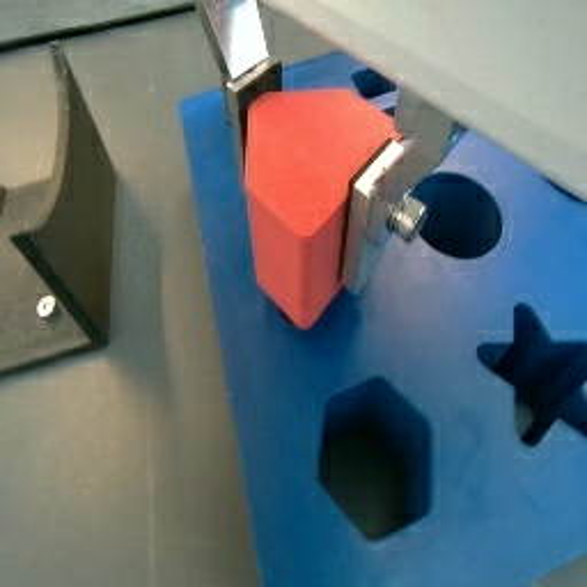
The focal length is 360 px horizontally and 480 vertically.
is pixel column 246, row 111 behind pixel column 487, row 241 depth-wise No.
please estimate depth for pixel column 290, row 466
(Unit: cm) 12
Check the photo: how much farther is pixel column 198, row 301 than pixel column 42, row 248? (Unit: cm) 6
What is the distance between the camera and pixel column 205, row 537? (Unit: cm) 16
Tell me the distance from the viewpoint to pixel column 184, row 131. (Unit: cm) 20
Roughly how far is pixel column 487, row 241 from pixel column 42, row 248 in the actual scene? (Unit: cm) 21
How far off is pixel column 246, row 111 from pixel column 198, row 301? (Unit: cm) 11
